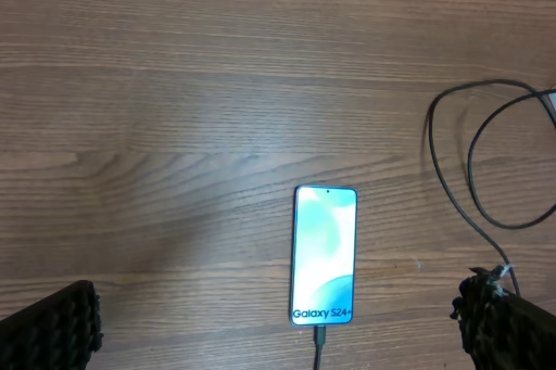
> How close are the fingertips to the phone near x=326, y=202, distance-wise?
32 cm
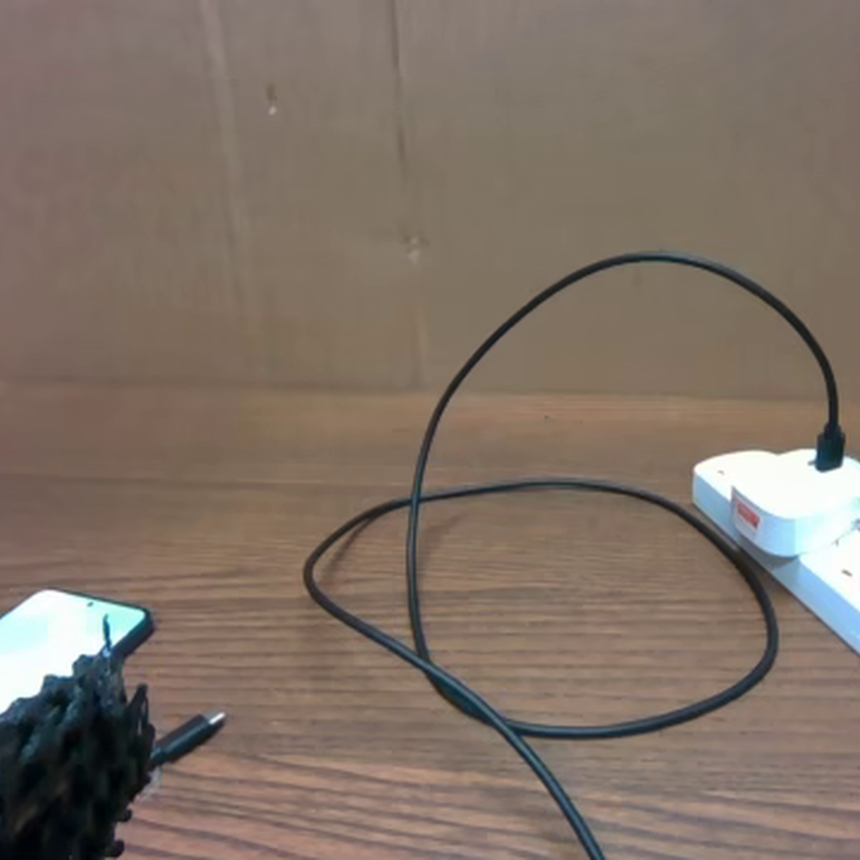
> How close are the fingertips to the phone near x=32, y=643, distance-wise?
37 cm
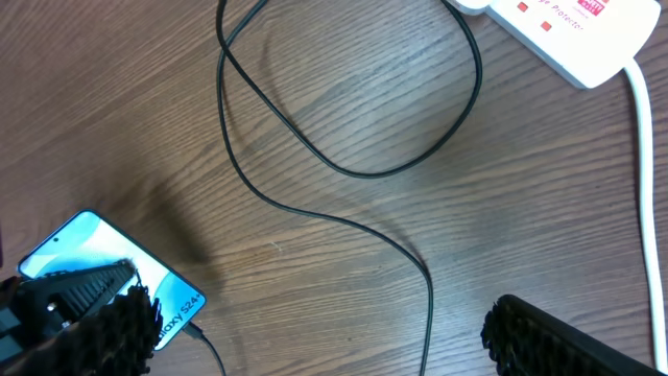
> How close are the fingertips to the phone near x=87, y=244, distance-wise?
32 cm
